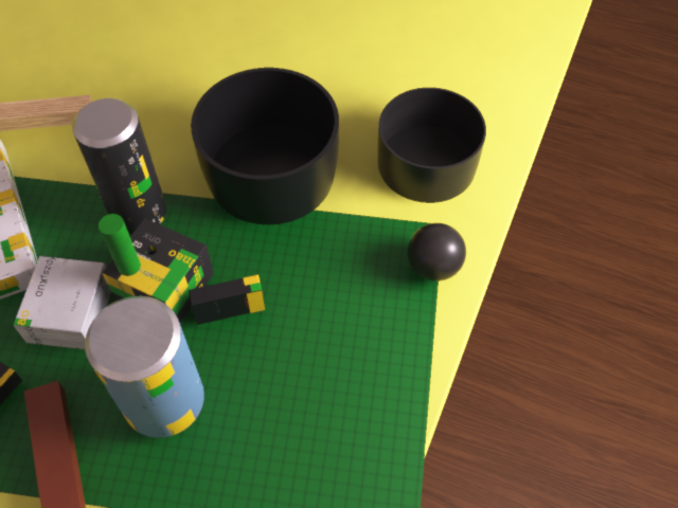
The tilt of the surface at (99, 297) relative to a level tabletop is 89°.
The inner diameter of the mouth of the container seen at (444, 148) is 10 centimeters.
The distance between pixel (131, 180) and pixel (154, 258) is 7 centimeters.
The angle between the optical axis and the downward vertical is 32°.
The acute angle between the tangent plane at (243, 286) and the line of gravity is 89°.
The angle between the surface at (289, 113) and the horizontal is 84°.
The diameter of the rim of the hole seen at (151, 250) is 1 centimeter.
